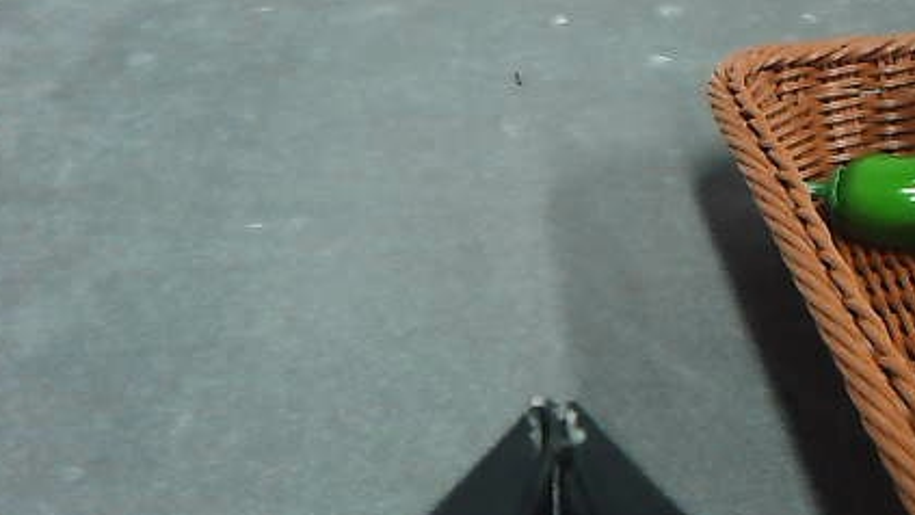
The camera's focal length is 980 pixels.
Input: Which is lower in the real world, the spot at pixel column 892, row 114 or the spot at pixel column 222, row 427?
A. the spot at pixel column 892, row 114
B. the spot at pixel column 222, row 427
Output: B
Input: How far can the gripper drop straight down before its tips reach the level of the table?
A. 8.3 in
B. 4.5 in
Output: B
